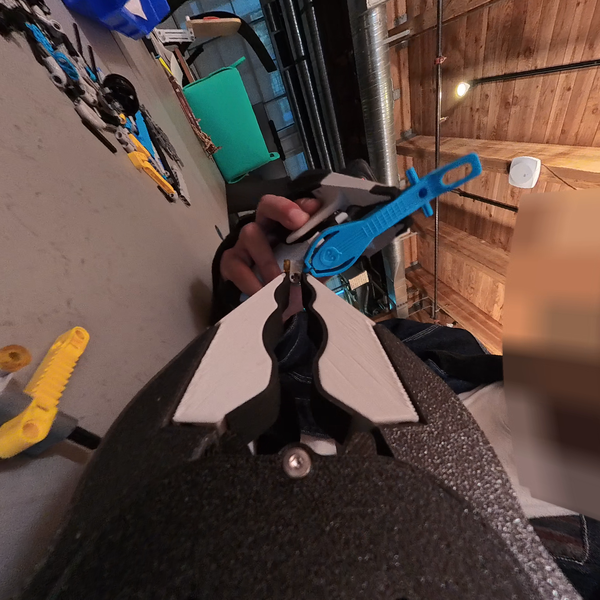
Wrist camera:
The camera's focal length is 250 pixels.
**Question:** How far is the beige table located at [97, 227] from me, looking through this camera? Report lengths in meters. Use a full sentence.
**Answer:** The beige table located at [97, 227] lies at roughly 0.167 m from the camera.

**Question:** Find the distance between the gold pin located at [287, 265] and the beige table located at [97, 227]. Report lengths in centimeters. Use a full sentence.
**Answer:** From the gold pin located at [287, 265] to the beige table located at [97, 227] it is 13.4 cm.

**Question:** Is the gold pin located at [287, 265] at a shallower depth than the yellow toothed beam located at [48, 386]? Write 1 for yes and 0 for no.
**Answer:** 0

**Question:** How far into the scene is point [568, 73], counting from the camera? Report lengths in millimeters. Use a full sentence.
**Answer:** From the viewpoint of this photo, point [568, 73] is 1964 mm away.

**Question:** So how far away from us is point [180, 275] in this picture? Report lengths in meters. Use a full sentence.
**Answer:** Relative to the camera, point [180, 275] sits at a depth of 0.259 m.

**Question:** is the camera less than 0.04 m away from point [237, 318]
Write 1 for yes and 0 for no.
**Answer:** 0

